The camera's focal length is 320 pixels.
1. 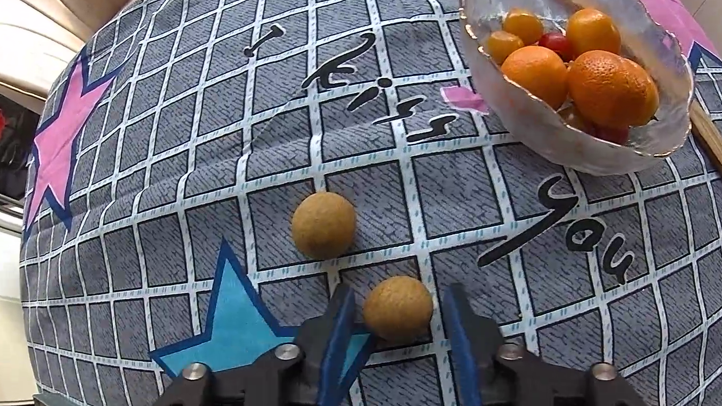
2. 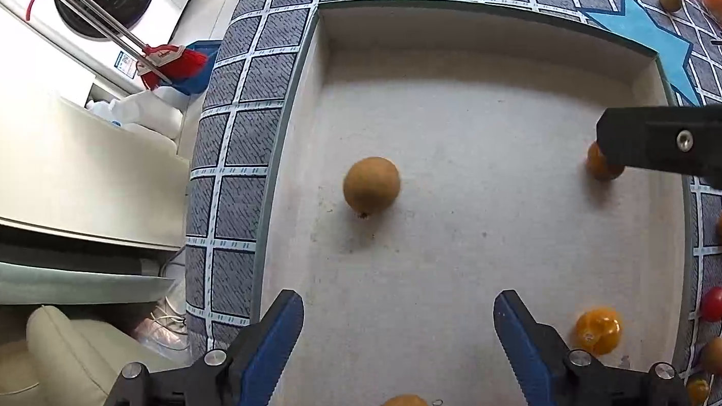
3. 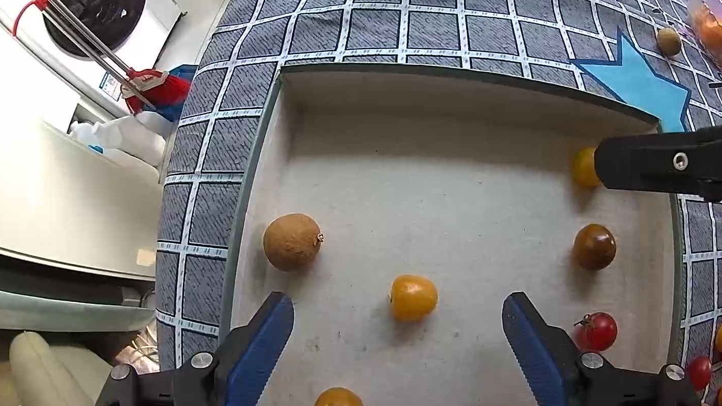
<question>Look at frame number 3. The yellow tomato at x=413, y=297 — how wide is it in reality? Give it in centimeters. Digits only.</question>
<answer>2.0</answer>
